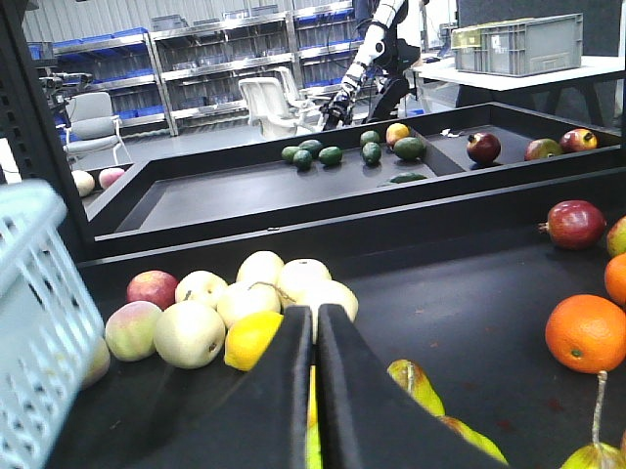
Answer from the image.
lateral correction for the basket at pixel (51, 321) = Left
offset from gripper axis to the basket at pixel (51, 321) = Left by 22.2 cm; down by 16.4 cm
